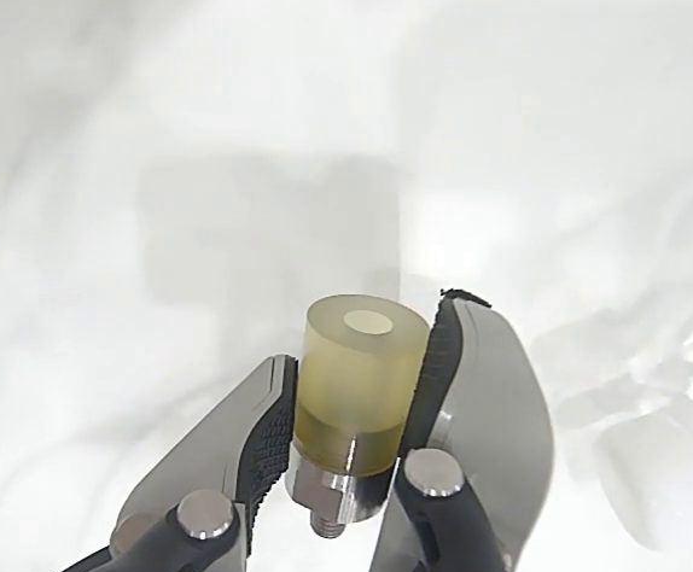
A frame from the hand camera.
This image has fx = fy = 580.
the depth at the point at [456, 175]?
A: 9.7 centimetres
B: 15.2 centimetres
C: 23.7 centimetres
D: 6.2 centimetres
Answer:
B
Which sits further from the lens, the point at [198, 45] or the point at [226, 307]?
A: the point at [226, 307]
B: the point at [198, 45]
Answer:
A
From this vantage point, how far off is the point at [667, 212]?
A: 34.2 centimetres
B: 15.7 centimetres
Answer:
B
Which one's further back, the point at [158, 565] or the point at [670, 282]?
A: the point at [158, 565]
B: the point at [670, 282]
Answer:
B
